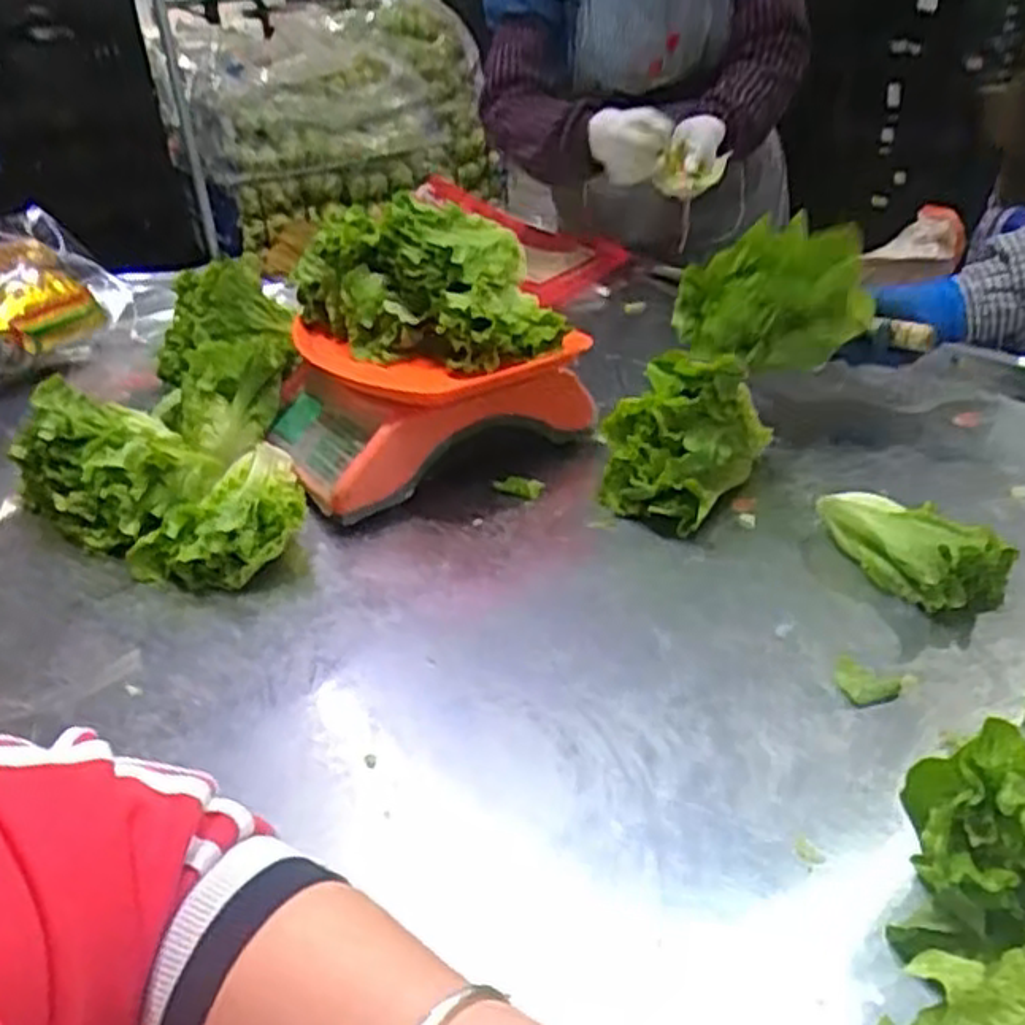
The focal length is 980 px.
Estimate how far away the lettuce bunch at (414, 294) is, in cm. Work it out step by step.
Endpoints: (293, 276), (565, 318)
Actual size ≈ 27.6 cm
Size in pixels = √((565 - 293)² + (318 - 276)²) = 275 px
Distance from the camera = focal length × actual size / size in pixels = 980 × 27.6 / 275 = 98.4 cm
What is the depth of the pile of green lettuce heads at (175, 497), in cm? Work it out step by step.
Endpoints: (11, 447), (295, 539)
Actual size ≈ 28.5 cm
Size in pixels = √((295 - 11)² + (539 - 447)²) = 299 px
Distance from the camera = focal length × actual size / size in pixels = 980 × 28.5 / 299 = 93.4 cm
